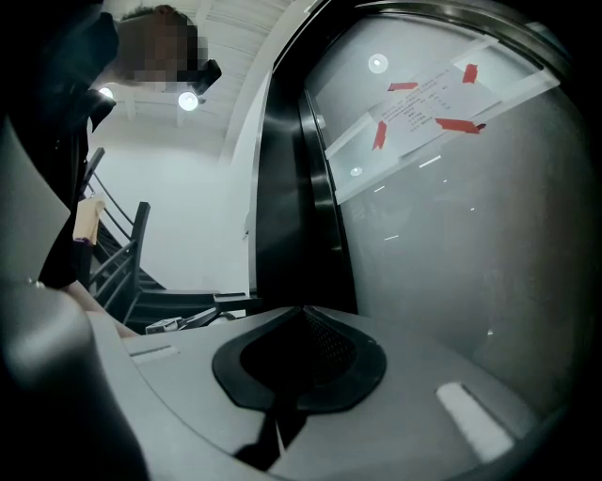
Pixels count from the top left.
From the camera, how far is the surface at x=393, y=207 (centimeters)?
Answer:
Looks like 29.0 cm.
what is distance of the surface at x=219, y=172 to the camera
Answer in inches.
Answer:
Approximately 139.8 in.
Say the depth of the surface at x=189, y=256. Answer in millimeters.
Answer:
About 2671 mm from the camera.
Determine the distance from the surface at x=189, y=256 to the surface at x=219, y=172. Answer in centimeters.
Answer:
Estimated: 245.5 cm.
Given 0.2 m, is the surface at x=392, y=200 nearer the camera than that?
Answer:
no
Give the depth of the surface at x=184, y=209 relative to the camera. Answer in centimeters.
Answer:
Roughly 283.7 cm from the viewpoint.
